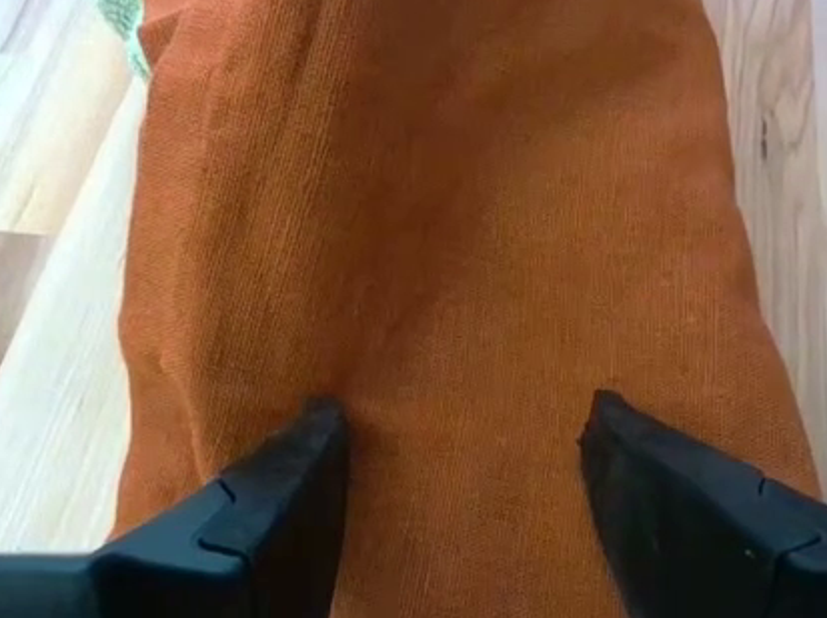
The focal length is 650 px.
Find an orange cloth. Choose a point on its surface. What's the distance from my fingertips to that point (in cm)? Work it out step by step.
Where the fingertips would meet: at (464, 431), depth ≈ 11.0 cm
Orange cloth: at (441, 247), depth ≈ 12.1 cm
Forward = object depth - fingertip depth = 12.1 - 11.0 = 1.1 cm
Right of the fingertips ≈ -0.3 cm
Down from the fingertips ≈ -3.2 cm
Straight-line distance = √(forward² + right² + down²) = √(1.1² + (-0.3)² + (-3.2)²) = 3.4 cm
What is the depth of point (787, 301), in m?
0.124
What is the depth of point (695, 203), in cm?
12.2
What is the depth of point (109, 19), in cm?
16.5
